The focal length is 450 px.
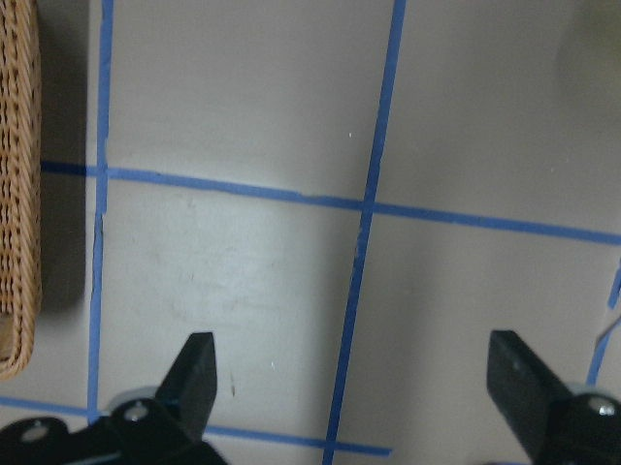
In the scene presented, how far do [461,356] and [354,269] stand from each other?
0.442ft

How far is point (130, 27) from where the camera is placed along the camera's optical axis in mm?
371

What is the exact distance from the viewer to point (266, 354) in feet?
1.423

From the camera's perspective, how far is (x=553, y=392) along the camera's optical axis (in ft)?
0.352

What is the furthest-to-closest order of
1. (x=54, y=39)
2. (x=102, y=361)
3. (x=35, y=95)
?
(x=102, y=361) → (x=54, y=39) → (x=35, y=95)

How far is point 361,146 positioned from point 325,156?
0.105ft

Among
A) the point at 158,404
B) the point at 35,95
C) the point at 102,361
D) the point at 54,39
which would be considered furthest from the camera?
the point at 102,361

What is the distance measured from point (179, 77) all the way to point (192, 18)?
47mm

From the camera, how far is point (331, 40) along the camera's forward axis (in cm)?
37.2

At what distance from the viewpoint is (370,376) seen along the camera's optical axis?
43.8 cm

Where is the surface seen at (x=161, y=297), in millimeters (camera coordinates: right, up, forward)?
(-146, -62, 422)

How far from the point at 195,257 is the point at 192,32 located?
0.192 m

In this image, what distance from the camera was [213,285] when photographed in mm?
419

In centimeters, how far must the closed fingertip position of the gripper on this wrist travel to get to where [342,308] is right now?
26.6

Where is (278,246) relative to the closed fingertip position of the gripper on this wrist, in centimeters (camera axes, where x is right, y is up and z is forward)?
(-4.7, 2.4, 25.1)

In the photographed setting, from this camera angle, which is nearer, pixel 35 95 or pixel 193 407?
pixel 193 407

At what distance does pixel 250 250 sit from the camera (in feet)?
1.350

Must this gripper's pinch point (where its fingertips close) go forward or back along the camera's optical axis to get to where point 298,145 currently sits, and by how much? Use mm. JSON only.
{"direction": "forward", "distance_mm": 231}

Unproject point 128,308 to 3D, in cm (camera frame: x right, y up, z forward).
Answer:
(-17.7, -7.3, 42.4)

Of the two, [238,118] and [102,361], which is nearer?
[238,118]

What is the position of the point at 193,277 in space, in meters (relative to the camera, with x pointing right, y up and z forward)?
(-0.115, -0.043, 0.417)

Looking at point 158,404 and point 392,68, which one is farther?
point 392,68

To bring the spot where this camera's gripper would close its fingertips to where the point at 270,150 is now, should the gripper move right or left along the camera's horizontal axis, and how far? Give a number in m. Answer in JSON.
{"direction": "left", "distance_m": 0.053}

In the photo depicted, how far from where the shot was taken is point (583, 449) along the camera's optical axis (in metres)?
0.081

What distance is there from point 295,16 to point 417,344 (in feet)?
1.016

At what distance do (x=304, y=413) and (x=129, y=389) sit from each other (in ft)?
0.564

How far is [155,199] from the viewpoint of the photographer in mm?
402
